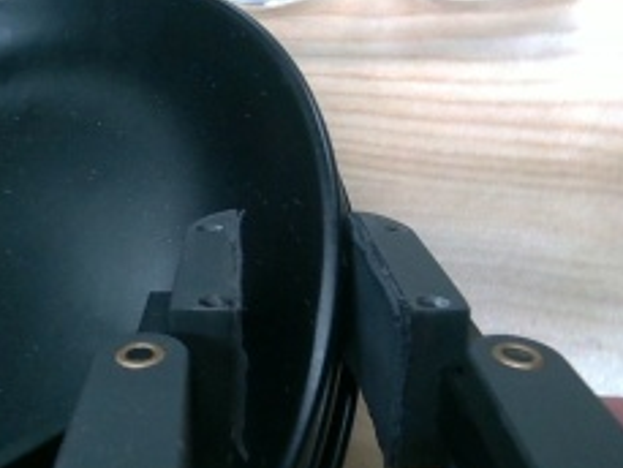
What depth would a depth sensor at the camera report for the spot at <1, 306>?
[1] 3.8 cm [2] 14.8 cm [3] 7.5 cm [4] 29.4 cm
[2]
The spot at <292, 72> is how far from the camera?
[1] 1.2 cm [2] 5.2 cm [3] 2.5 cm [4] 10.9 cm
[4]
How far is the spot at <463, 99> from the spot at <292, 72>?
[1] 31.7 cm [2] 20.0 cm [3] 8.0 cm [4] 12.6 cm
[3]
